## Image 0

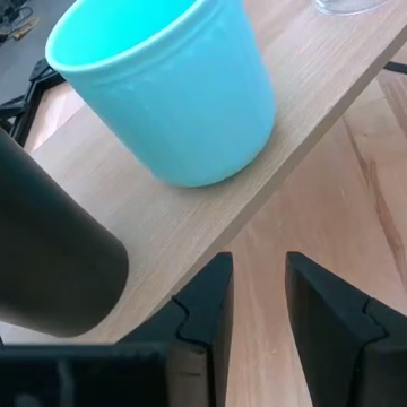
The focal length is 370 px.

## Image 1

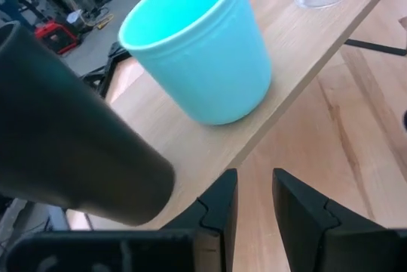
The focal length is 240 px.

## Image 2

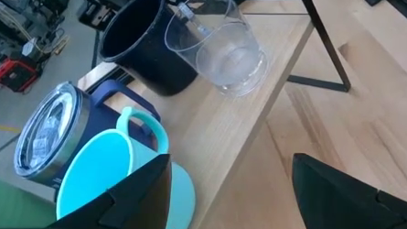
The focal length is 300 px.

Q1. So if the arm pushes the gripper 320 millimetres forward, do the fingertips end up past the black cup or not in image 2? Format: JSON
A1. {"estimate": true}

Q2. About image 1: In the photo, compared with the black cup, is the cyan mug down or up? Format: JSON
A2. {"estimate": "up"}

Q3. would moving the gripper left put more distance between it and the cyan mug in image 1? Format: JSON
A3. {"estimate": false}

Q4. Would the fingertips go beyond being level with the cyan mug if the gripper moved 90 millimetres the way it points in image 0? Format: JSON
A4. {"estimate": true}

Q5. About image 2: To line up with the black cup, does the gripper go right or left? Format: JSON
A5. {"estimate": "left"}

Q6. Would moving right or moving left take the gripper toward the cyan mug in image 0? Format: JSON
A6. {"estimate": "left"}

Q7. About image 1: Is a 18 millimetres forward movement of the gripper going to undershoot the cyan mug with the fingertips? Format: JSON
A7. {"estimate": true}

